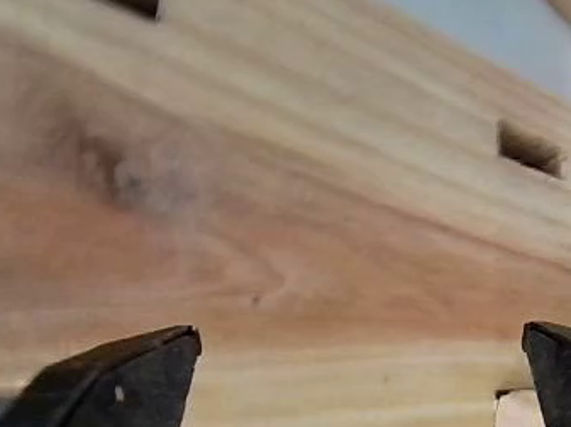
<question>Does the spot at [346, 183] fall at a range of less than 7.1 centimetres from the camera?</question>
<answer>No</answer>
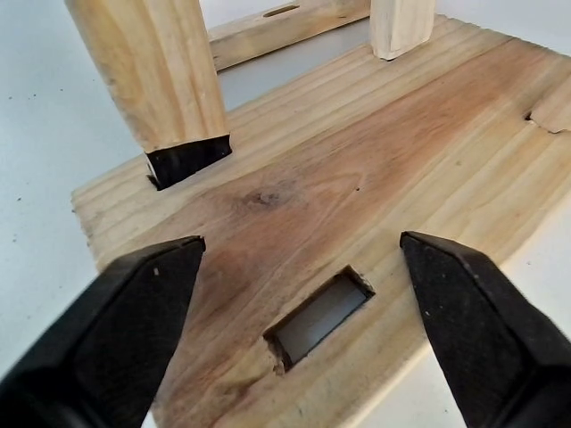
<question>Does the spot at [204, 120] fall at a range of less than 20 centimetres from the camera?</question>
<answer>Yes</answer>
